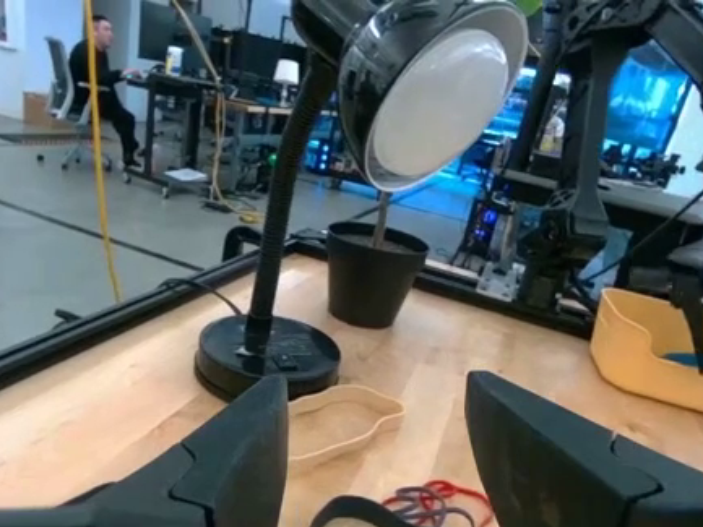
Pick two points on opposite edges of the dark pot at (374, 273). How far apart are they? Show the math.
Actual size ~ 9.5 cm
Opposite edges: (329, 267), (412, 286)
Size in pixels = sqrt((412 - 329)**2 + (286 - 267)**2) = 85 px
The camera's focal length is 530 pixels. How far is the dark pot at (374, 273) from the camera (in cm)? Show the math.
Distance from the camera = focal length * actual size / size in pixels = 530 * 9.5 / 85 = 59.2 cm
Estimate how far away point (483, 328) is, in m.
0.671
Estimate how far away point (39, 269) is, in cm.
262.5
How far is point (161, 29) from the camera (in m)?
4.225
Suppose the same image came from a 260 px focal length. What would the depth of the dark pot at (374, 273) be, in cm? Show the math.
Distance from the camera = focal length * actual size / size in pixels = 260 * 9.5 / 85 = 29.1 cm
